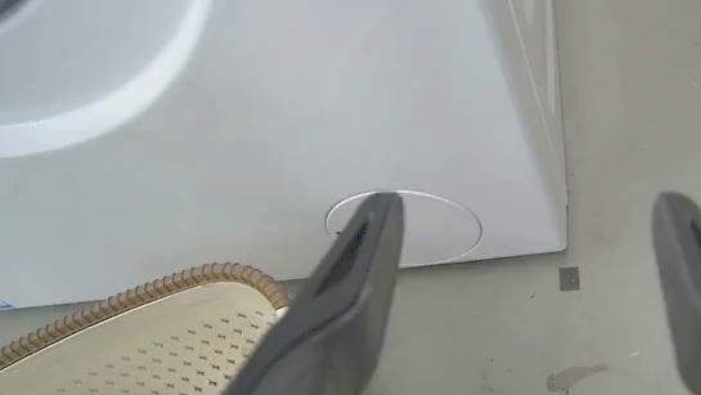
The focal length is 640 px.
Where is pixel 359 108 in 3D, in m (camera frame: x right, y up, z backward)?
(0.006, 0.055, -0.399)

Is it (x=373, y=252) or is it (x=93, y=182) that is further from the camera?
(x=93, y=182)

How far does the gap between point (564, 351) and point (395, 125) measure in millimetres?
240

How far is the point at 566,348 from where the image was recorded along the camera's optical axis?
492 millimetres

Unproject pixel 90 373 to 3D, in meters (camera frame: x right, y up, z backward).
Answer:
(-0.191, -0.134, -0.531)

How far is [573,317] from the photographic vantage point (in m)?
0.504

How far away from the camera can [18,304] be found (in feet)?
2.355

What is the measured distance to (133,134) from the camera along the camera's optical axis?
0.455 metres

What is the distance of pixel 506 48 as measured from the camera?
0.361 meters

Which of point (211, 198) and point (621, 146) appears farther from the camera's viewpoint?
point (621, 146)

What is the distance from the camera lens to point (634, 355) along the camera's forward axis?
461 mm

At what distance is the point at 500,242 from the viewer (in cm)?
50.1

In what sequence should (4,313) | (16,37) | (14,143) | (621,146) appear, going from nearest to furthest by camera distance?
(16,37) < (14,143) < (621,146) < (4,313)

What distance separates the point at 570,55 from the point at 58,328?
52.8cm

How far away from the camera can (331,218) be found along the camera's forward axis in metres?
0.493

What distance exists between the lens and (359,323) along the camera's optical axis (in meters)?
0.095

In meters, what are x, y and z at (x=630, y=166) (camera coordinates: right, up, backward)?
(0.260, 0.032, -0.557)

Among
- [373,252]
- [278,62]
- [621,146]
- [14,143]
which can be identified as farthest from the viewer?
[621,146]

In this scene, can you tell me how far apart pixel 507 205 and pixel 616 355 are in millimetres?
154

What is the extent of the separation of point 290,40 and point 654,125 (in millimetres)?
378

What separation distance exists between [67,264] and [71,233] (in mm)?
58

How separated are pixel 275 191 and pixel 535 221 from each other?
193 mm

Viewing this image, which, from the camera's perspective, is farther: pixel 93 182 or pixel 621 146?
pixel 621 146
